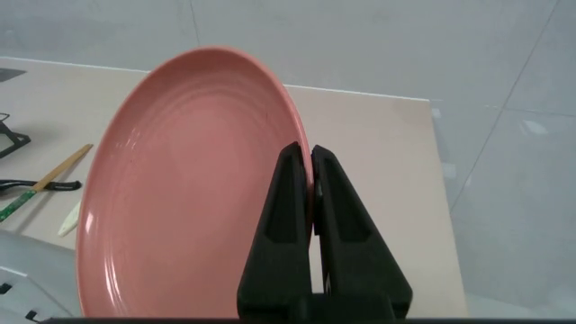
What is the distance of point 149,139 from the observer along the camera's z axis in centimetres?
18.5

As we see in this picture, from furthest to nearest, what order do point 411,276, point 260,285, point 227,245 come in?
1. point 411,276
2. point 227,245
3. point 260,285

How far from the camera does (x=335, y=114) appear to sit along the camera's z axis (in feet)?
2.220

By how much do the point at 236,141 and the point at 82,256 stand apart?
11.9 cm

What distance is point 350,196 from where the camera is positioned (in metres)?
0.092

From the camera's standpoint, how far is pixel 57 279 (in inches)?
23.27

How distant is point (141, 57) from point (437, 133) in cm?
91.3

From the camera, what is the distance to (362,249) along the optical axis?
0.076 m

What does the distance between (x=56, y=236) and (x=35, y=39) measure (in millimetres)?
971

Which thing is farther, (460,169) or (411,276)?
(460,169)

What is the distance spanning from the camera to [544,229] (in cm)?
86.5

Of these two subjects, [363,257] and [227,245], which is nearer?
[363,257]

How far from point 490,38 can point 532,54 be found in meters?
0.092

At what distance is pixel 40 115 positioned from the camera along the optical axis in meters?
0.733

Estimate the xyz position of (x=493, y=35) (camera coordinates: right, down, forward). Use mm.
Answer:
(435, -268, 603)

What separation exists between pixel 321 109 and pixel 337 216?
2.071ft

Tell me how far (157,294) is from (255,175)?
0.087 metres

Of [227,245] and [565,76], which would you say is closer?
[227,245]

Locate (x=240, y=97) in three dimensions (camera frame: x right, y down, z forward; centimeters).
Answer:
(-2.3, -3.5, 15.3)

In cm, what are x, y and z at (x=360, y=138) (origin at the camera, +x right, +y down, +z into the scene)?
(15.4, -5.3, 60.0)

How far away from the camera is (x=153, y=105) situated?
0.179 meters

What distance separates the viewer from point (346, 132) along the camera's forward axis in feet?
2.032

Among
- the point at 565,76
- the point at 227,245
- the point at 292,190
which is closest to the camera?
the point at 292,190
